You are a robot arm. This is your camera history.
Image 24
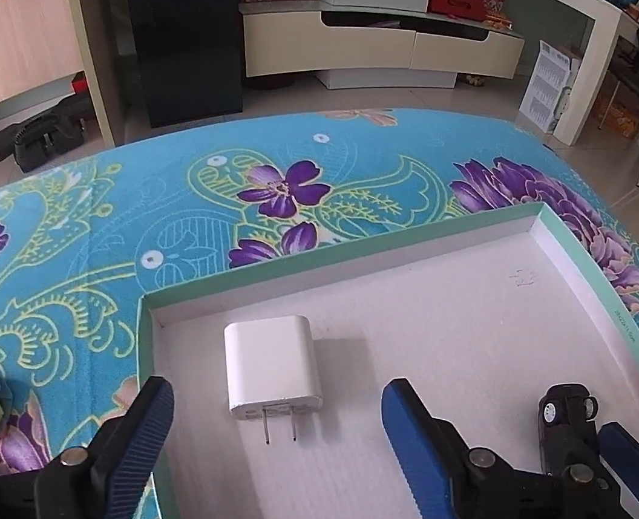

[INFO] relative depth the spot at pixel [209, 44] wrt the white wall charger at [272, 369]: 80.7 cm
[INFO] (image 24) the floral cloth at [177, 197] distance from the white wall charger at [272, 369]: 16.1 cm
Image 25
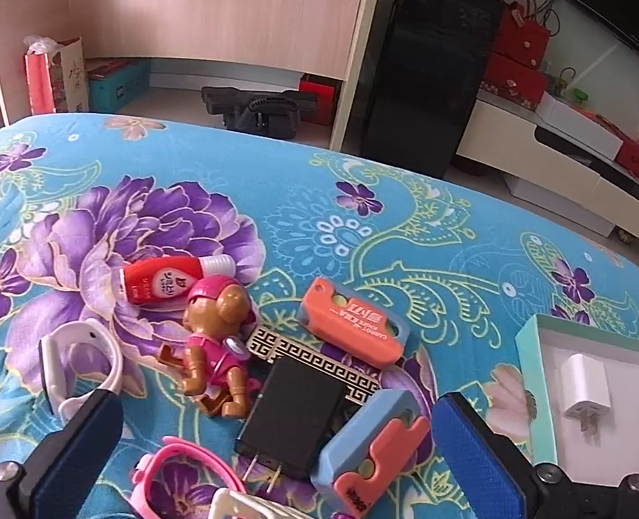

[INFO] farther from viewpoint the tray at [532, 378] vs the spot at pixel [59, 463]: the tray at [532, 378]
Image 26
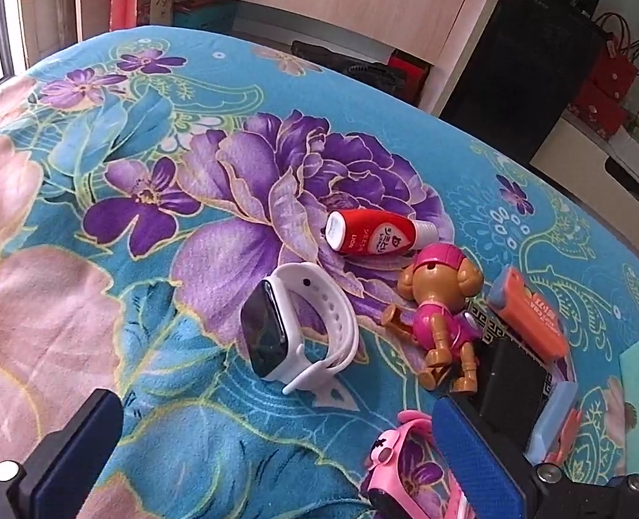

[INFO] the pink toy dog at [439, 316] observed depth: 17.4 cm
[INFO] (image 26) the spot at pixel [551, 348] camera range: 20.6 cm
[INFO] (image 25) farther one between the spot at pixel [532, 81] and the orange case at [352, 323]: the spot at pixel [532, 81]
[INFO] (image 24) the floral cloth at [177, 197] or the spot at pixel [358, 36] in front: the floral cloth at [177, 197]
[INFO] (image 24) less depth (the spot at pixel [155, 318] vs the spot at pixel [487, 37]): the spot at pixel [155, 318]
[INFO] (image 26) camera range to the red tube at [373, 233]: 20.8 cm
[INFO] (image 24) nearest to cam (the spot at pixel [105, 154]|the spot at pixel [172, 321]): the spot at pixel [172, 321]
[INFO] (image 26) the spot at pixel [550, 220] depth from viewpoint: 31.4 cm
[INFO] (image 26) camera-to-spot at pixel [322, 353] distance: 17.3 cm
